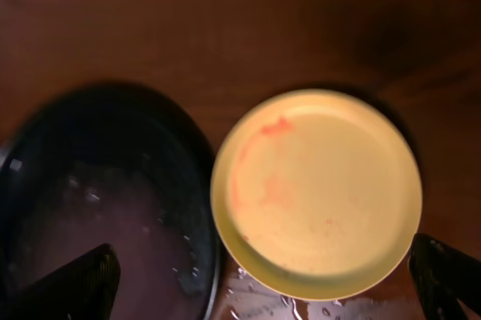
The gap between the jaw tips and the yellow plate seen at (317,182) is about 7.7 inches.
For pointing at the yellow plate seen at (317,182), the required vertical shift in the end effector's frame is down.
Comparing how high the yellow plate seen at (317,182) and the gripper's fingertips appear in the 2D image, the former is higher.
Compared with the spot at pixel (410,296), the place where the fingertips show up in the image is higher.
